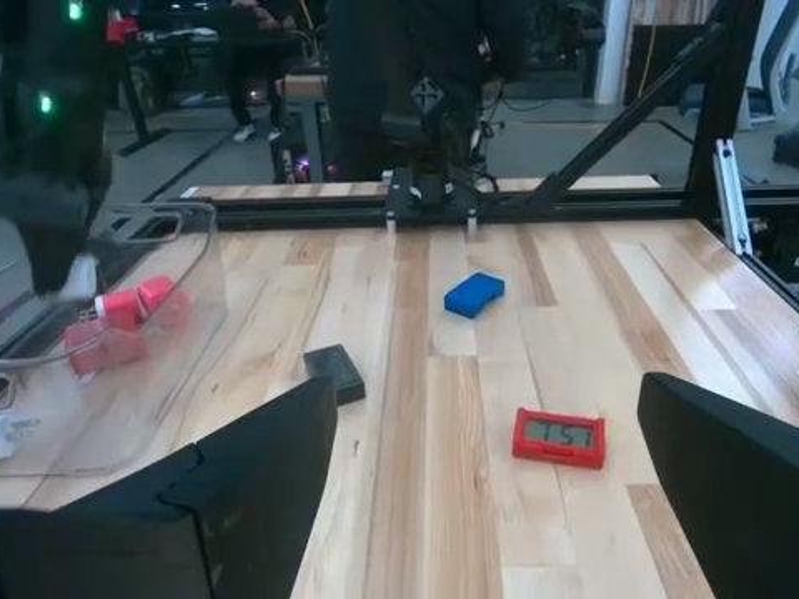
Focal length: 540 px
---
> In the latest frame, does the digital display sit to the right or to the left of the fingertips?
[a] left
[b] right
b
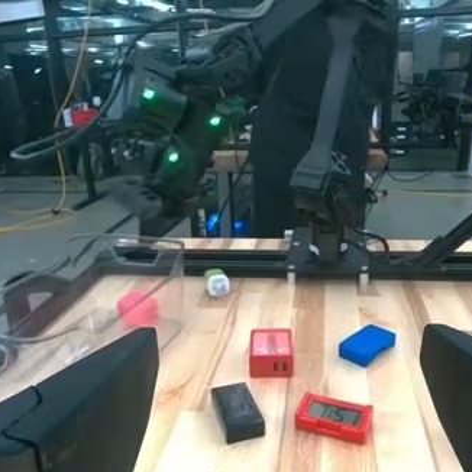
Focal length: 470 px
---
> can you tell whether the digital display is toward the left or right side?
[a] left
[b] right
b
